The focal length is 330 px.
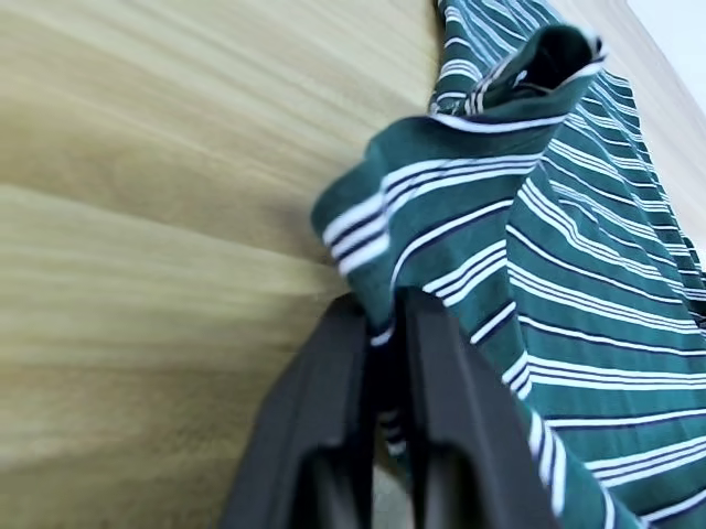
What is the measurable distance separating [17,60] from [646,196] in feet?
1.16

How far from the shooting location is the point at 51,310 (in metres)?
0.07

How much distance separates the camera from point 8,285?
65mm

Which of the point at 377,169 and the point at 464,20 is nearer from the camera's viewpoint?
the point at 377,169

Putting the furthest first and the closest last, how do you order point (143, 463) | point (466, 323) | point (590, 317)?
point (590, 317) → point (466, 323) → point (143, 463)

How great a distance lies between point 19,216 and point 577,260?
0.20 meters

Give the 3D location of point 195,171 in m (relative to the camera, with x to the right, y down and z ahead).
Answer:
(-0.046, -0.030, 0.092)

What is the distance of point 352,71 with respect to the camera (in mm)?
139

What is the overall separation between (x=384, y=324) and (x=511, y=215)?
9.6cm

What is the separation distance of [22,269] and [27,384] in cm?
2.3

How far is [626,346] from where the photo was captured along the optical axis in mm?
166

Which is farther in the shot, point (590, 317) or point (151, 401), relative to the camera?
point (590, 317)

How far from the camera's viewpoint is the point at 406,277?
0.10 meters

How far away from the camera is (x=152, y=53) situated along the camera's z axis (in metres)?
0.10

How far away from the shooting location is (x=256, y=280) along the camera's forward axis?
9.3 cm

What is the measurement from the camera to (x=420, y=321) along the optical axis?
0.07 metres

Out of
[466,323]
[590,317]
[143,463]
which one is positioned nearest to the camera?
[143,463]

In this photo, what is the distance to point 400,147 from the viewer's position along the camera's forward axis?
10.7 cm

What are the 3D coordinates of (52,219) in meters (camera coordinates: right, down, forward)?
(-0.067, -0.013, 0.072)

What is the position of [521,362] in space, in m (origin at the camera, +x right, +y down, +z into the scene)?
(0.059, 0.030, 0.124)

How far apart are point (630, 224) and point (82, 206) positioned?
0.914 feet

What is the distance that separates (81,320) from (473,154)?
12.1cm

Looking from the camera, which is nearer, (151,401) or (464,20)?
(151,401)
